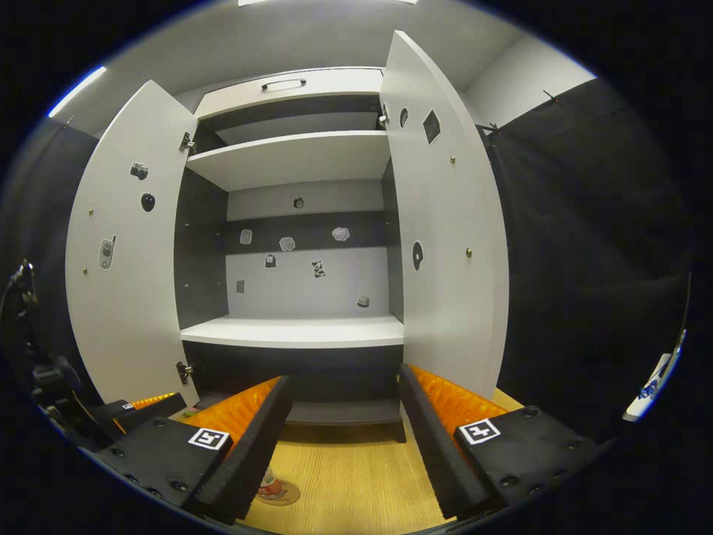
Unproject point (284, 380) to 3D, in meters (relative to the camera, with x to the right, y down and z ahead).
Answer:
(-0.047, 0.085, 0.136)

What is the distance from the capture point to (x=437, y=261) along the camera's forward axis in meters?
0.293

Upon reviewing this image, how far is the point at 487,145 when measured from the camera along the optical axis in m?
0.961

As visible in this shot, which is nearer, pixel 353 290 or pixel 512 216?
pixel 353 290

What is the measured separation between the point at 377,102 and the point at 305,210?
17.14 inches

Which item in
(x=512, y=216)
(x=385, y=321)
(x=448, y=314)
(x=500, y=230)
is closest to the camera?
(x=500, y=230)

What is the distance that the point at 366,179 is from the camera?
717mm

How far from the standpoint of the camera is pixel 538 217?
84.5 cm

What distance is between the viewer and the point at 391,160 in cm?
55.2

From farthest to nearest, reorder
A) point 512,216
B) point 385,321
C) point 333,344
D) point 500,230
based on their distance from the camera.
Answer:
point 512,216, point 385,321, point 333,344, point 500,230

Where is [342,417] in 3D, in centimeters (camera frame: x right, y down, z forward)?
(-2.8, 42.3, 48.4)

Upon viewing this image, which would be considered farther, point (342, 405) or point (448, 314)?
point (342, 405)

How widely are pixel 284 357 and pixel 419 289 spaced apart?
1.989 feet

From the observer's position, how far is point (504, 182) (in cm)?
96.2

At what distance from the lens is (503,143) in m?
0.933

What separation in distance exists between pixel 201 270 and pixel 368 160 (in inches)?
22.27

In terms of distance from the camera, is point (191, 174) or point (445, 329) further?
point (191, 174)

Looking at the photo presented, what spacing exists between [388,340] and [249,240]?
55.2 centimetres

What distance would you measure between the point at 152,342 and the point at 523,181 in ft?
4.934

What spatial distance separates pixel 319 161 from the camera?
0.560 metres

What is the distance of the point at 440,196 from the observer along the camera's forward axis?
0.877ft

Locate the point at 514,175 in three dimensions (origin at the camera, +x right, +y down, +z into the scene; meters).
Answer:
(0.808, -0.526, 0.928)

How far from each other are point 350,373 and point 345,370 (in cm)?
3.0
